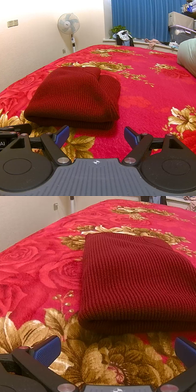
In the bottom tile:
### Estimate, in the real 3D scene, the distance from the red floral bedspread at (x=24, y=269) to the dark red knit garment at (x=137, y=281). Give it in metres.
My estimate is 0.327 metres.

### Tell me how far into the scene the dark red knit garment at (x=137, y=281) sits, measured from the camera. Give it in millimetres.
It's about 284 millimetres away.

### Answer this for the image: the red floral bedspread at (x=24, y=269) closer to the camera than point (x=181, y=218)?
yep

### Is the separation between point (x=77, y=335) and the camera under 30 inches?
yep

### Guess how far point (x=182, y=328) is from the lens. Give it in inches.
Depth: 10.8 inches.

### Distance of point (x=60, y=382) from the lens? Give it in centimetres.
It's about 6.5 centimetres away.

